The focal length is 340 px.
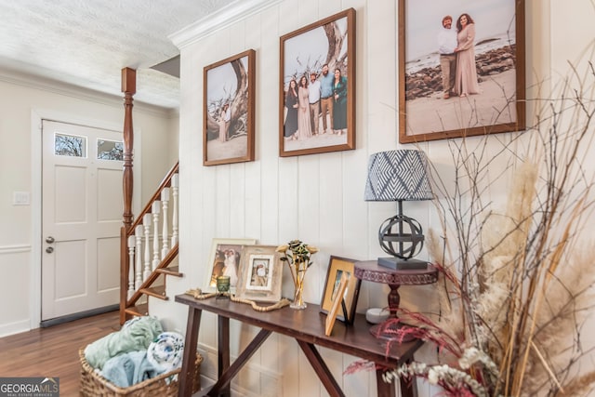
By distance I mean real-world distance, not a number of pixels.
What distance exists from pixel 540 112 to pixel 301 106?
1.02m

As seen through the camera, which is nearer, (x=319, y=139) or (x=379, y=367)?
(x=379, y=367)

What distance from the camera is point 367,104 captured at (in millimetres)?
1557

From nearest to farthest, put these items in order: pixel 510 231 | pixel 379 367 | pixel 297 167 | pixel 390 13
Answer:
pixel 510 231 < pixel 379 367 < pixel 390 13 < pixel 297 167

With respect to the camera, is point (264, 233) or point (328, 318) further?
point (264, 233)

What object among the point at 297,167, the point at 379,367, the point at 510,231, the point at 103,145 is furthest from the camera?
the point at 103,145

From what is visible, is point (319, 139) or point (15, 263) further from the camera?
point (15, 263)

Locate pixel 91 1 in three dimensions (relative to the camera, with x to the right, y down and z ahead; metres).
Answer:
(-1.20, -1.15, 1.99)

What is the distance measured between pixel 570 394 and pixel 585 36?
42.1 inches

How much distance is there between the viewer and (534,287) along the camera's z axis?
85cm

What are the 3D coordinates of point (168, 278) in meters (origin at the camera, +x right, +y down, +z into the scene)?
(-0.93, 0.58, 2.46)

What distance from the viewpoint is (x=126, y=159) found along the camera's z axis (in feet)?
9.95

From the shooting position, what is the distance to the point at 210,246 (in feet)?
7.11

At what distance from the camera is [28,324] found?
3.18 m

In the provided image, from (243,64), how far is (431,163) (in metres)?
1.26

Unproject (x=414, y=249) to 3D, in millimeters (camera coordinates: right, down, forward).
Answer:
(438, 192, 1277)

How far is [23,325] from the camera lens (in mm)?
3148

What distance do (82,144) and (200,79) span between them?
6.83 feet

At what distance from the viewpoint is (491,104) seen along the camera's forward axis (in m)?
1.24

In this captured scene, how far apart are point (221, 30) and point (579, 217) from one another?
2.10 metres

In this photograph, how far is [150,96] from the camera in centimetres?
379

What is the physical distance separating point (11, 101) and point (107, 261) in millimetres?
1786

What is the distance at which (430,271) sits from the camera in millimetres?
1192
